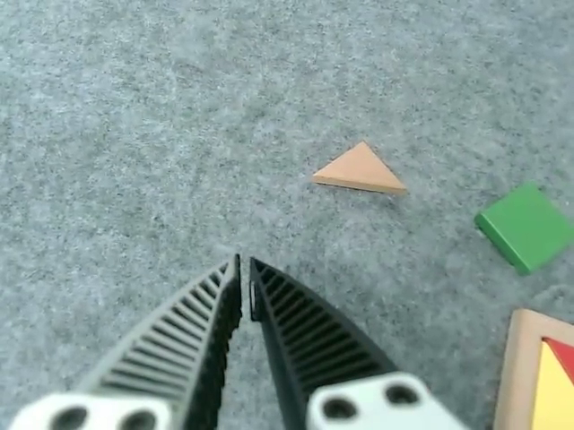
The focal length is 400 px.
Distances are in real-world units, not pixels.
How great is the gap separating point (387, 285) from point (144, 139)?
0.437ft

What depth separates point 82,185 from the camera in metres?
0.188

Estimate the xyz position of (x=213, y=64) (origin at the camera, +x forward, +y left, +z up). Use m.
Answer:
(0.216, 0.039, 0.082)

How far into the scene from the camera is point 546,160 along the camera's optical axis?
0.200m

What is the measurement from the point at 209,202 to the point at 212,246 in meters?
0.021

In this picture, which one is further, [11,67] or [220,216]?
[11,67]

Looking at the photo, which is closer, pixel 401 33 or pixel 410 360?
pixel 410 360

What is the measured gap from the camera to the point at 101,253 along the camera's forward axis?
0.579 ft

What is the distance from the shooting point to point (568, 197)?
0.193m

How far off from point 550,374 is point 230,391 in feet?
0.412

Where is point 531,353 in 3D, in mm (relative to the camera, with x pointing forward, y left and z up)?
(163, -98, -54)

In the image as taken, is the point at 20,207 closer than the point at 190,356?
No

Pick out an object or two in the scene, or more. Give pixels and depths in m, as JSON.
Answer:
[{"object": "tan triangle", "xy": [360, 171], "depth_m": 0.195}]

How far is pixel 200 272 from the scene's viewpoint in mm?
174

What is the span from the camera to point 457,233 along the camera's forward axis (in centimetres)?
18.5

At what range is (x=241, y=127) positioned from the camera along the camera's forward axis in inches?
7.95

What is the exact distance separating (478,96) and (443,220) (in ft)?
0.251

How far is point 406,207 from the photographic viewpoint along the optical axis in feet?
0.619
